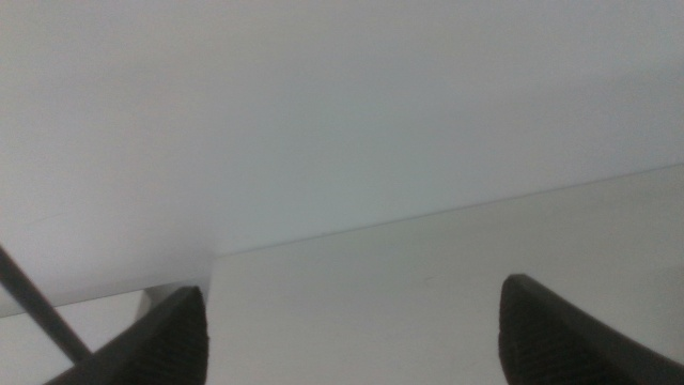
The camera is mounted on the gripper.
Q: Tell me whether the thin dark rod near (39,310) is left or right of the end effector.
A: left
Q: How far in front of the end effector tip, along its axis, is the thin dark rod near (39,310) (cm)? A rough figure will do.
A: approx. 25 centimetres
